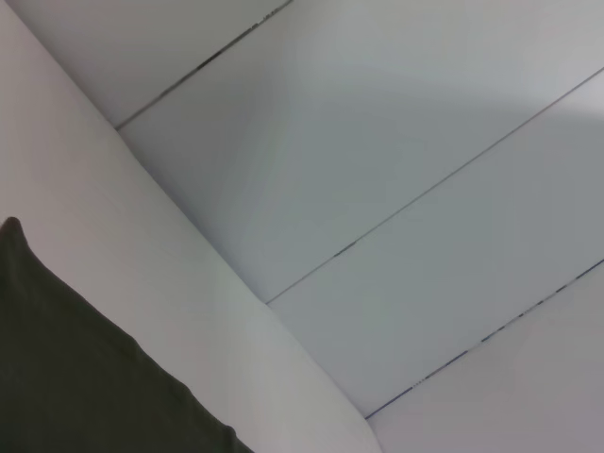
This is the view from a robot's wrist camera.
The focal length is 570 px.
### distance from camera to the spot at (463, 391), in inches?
41.4

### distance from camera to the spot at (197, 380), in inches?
20.5

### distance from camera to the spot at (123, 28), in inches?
29.7

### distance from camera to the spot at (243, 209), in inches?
34.7

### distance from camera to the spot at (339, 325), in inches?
39.6

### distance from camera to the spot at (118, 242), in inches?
22.2

